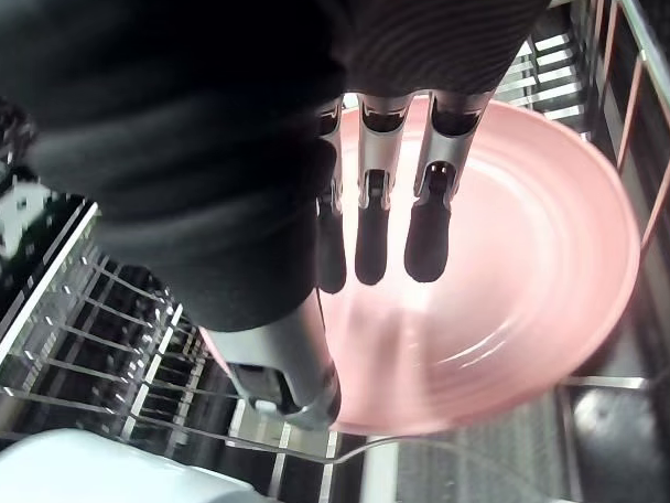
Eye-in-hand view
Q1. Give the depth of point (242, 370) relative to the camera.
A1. 72 mm

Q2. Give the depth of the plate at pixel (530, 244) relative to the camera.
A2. 181 mm

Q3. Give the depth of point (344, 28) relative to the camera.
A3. 55 mm

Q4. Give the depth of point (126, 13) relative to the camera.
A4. 37 mm

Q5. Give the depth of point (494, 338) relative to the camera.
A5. 162 mm

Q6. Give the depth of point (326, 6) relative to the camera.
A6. 50 mm

